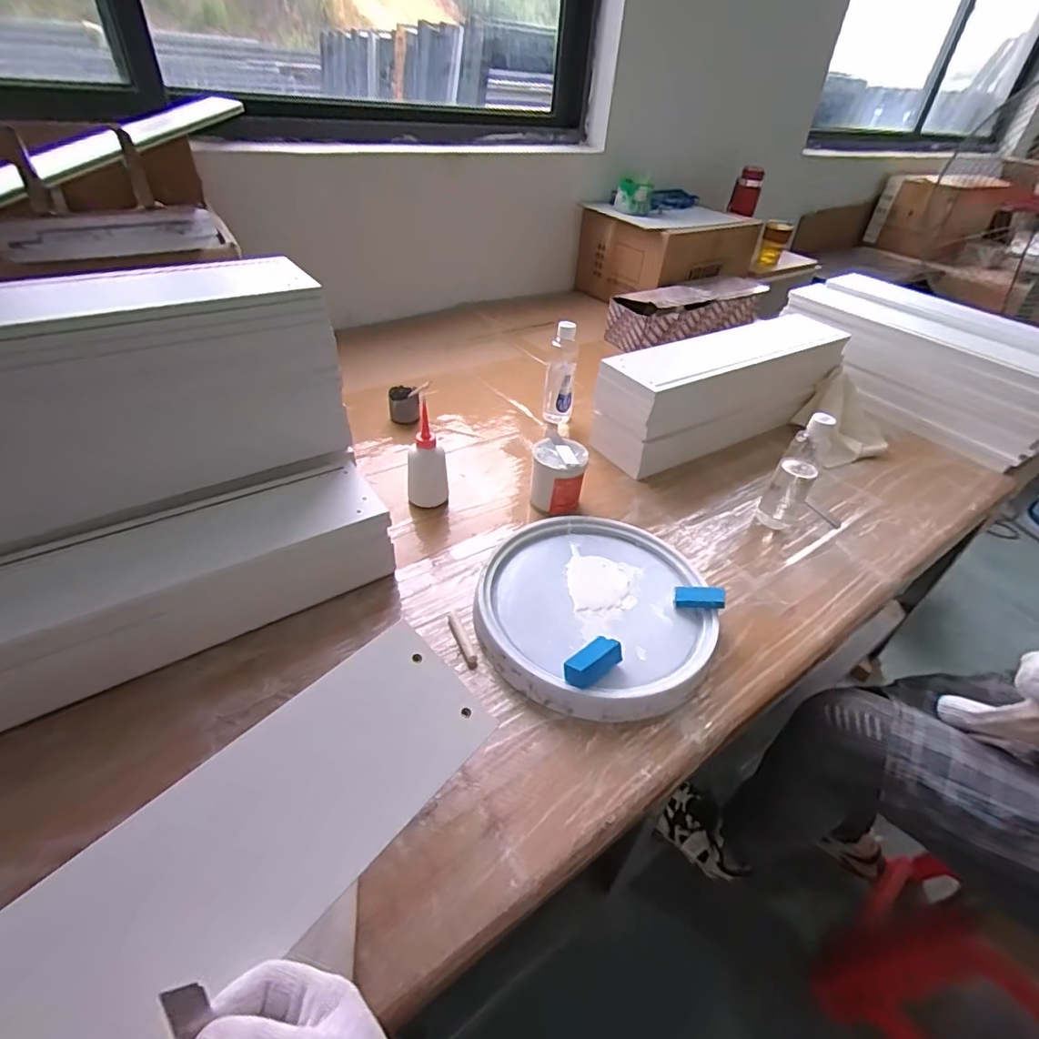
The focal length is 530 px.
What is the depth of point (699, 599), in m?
0.647
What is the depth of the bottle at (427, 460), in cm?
79.4
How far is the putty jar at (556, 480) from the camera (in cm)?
82.0
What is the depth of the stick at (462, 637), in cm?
62.7
